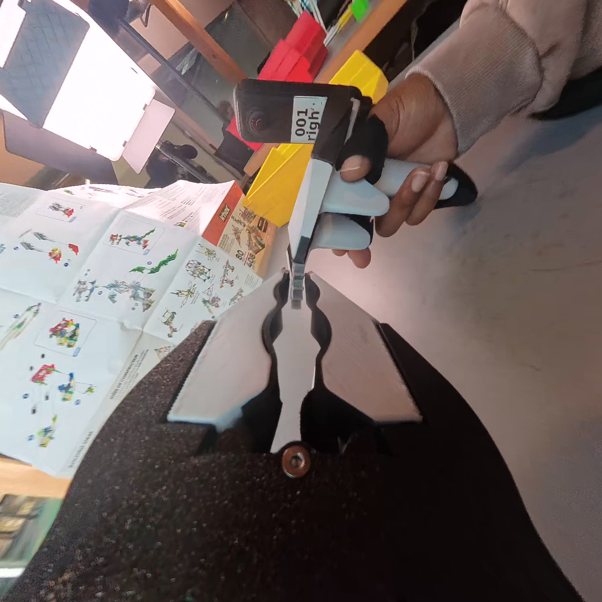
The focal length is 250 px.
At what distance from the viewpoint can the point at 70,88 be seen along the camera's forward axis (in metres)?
0.470

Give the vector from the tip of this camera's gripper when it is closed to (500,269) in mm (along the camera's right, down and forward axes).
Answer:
(145, -8, 30)

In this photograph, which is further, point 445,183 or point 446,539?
point 445,183

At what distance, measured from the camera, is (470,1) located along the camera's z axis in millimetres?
182

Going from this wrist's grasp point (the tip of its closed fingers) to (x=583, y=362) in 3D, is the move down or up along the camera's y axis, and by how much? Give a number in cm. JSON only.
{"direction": "down", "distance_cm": 4.6}

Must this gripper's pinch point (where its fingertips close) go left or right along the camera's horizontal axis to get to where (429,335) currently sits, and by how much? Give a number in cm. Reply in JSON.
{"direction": "right", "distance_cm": 10.1}

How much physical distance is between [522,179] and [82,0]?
5.409 meters

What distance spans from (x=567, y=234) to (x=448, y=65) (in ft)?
0.459

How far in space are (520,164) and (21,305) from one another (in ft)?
2.079

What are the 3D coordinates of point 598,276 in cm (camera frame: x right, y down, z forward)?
(16.7, -1.4, 14.1)

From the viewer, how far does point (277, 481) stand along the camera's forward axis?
0.161 feet

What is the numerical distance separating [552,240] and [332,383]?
7.61 inches

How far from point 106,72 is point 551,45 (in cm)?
70.5

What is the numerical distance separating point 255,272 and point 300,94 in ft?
1.135

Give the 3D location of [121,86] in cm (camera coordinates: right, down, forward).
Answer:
(-38.5, -46.2, 54.3)

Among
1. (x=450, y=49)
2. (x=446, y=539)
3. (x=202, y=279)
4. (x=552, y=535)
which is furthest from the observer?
(x=202, y=279)

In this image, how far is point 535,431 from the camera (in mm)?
130

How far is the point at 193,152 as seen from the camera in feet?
10.427

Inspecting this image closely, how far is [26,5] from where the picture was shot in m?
0.365

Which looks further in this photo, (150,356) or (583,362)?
(150,356)

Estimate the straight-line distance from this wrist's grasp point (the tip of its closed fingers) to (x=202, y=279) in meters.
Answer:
0.342

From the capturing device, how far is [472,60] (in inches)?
6.77

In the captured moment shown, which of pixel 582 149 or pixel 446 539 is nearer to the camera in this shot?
pixel 446 539

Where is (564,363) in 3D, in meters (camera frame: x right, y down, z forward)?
(0.140, 0.033, 0.134)

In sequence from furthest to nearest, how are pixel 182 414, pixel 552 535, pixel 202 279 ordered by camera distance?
pixel 202 279, pixel 552 535, pixel 182 414

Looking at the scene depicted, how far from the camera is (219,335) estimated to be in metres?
0.090

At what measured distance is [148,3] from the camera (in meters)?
3.548
